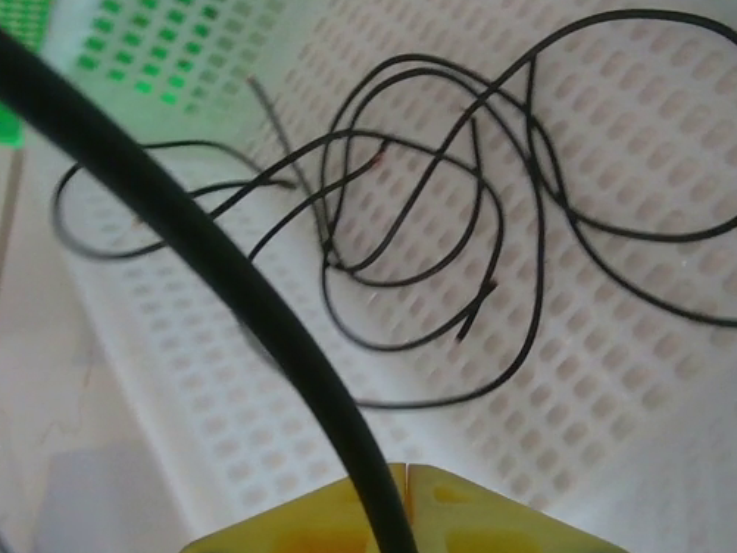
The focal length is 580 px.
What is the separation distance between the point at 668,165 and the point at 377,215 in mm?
129

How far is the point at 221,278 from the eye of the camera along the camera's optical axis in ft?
0.154

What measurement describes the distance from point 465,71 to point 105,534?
1.348 feet

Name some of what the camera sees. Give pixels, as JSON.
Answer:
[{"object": "black strand", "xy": [197, 212]}]

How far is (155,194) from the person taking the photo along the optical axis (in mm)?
44

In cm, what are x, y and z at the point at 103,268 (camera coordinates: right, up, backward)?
(-11.2, 0.3, -24.9)

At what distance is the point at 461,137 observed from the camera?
0.250 meters

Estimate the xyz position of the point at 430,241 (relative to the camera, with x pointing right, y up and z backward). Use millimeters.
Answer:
(28, 15, -257)

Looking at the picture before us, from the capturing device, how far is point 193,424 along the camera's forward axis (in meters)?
0.210

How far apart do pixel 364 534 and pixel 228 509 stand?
135 mm

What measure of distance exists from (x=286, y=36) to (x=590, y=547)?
31.2 cm

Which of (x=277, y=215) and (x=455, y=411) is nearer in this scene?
(x=455, y=411)

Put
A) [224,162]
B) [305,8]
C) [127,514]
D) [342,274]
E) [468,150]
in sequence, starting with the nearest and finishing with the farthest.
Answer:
[468,150] → [342,274] → [305,8] → [224,162] → [127,514]

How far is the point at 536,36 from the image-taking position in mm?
232

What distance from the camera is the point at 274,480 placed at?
0.205 meters

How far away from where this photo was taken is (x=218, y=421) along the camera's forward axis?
215 millimetres

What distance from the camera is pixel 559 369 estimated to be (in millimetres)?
216

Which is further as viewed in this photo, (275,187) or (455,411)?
(275,187)
